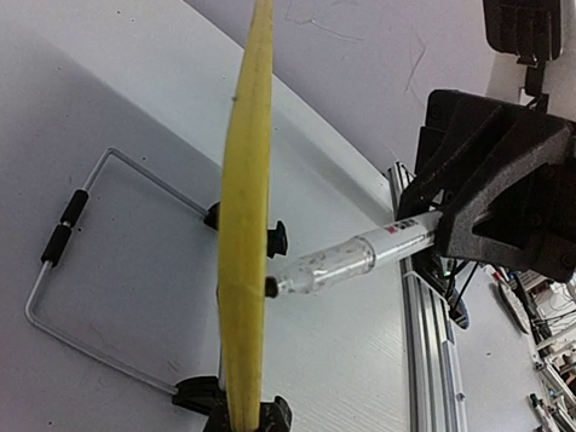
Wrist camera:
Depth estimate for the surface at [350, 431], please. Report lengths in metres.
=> 0.302
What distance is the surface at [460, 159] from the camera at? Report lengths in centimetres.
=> 14.0
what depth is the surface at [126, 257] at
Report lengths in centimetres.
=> 25.6
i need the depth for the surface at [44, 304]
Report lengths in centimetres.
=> 19.6
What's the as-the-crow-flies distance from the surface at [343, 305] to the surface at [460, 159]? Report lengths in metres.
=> 0.284
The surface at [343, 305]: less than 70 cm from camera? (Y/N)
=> Y
